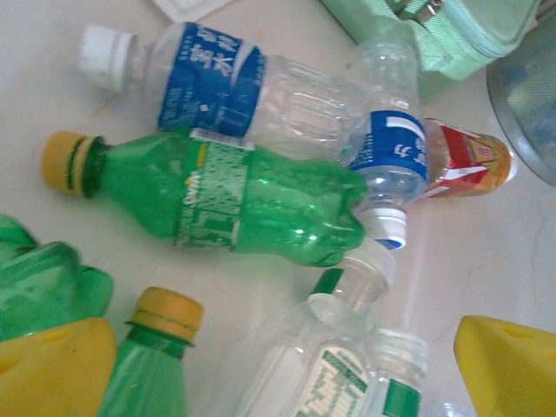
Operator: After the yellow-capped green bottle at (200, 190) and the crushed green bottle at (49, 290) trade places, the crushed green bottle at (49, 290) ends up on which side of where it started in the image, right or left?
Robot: Right
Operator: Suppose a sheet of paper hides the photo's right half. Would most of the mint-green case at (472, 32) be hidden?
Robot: Yes
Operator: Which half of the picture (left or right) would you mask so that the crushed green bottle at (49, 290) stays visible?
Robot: Right
